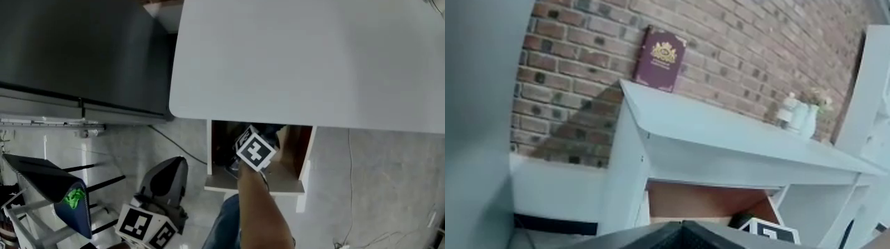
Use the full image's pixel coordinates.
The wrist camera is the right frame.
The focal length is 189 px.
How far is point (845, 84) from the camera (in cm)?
133.3
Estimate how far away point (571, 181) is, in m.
0.71
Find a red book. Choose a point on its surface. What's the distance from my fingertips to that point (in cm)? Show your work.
Where the fingertips would meet: at (695, 212), depth: about 11.0 cm
Red book: at (661, 60), depth: about 68.0 cm
Forward = object depth - fingertip depth = 68.0 - 11.0 = 57.0 cm
Right of the fingertips: about -8.8 cm
Down from the fingertips: about -29.2 cm
Straight-line distance = sqrt(forward^2 + right^2 + down^2) = sqrt(57.0^2 + (-8.8)^2 + (-29.2)^2) = 64.6 cm
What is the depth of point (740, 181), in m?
0.30
